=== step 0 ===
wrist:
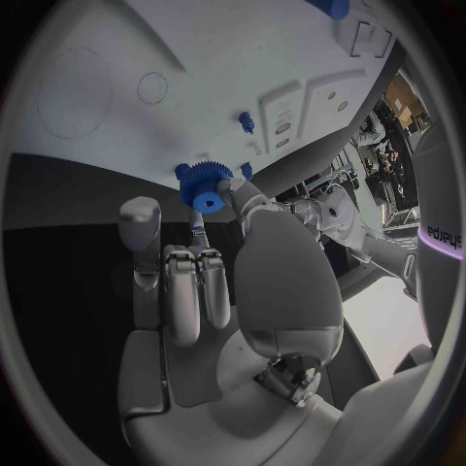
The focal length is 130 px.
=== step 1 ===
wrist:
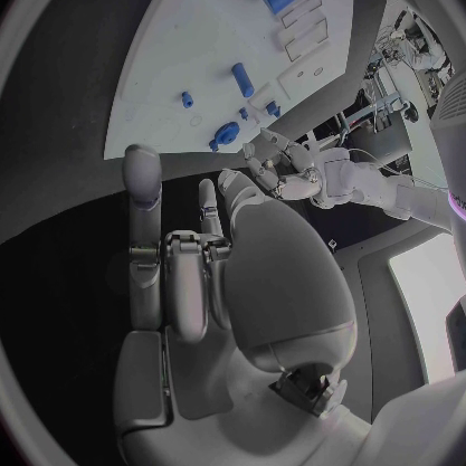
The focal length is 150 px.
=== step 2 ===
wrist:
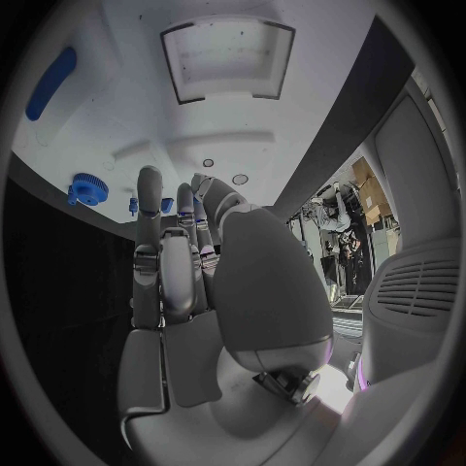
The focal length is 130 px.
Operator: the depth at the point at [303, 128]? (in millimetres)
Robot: ~107 mm
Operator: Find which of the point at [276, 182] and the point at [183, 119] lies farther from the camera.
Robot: The point at [276, 182]
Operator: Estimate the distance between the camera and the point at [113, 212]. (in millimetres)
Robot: ~221 mm
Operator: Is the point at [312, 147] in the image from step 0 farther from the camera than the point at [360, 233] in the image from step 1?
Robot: No
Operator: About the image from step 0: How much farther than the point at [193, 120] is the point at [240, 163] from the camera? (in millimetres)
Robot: ~118 mm
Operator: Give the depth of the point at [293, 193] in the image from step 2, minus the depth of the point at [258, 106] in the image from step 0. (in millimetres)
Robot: 115 mm
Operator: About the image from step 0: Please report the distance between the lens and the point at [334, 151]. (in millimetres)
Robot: ~341 mm
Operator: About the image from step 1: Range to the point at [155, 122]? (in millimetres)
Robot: ~187 mm
